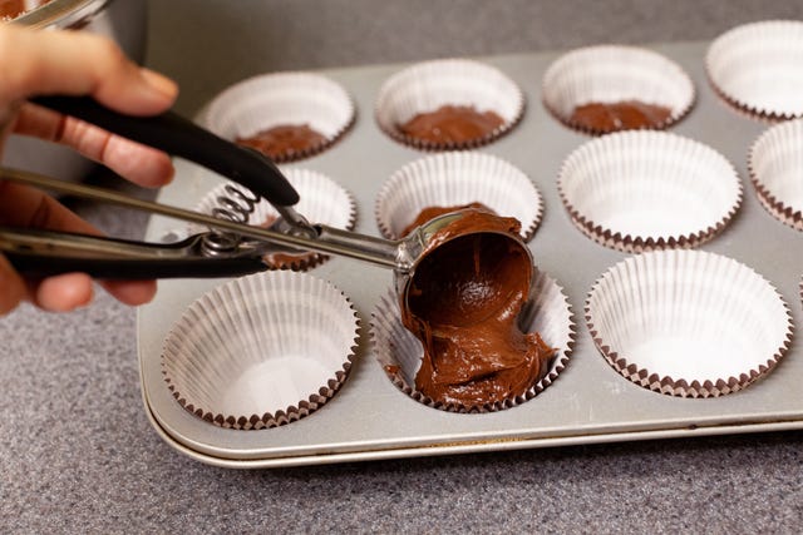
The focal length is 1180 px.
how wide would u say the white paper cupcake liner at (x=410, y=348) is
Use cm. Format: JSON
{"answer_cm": 7.0}

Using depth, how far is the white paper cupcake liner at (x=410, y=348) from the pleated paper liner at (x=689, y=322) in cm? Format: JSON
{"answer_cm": 10.4}

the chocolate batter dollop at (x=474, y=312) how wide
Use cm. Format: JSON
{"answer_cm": 4.0}

